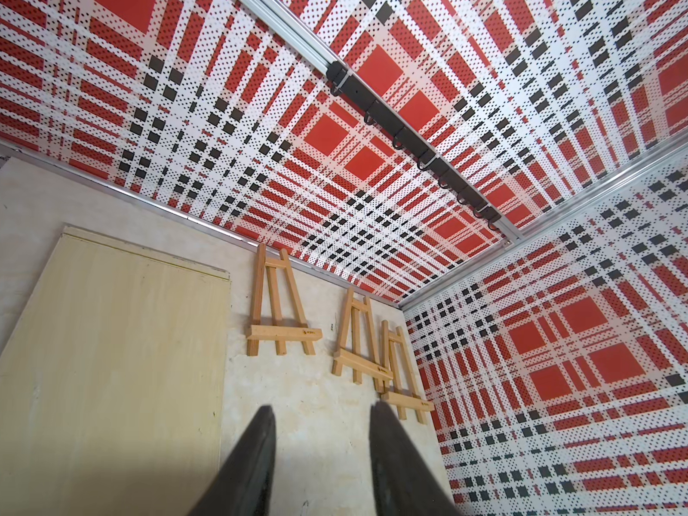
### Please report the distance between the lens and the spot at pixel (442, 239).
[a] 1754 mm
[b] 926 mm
[b] 926 mm

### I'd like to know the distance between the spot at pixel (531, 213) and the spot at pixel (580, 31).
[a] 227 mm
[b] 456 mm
[b] 456 mm

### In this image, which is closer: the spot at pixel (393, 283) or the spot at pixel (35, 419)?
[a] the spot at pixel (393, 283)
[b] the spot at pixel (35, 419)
[b] the spot at pixel (35, 419)

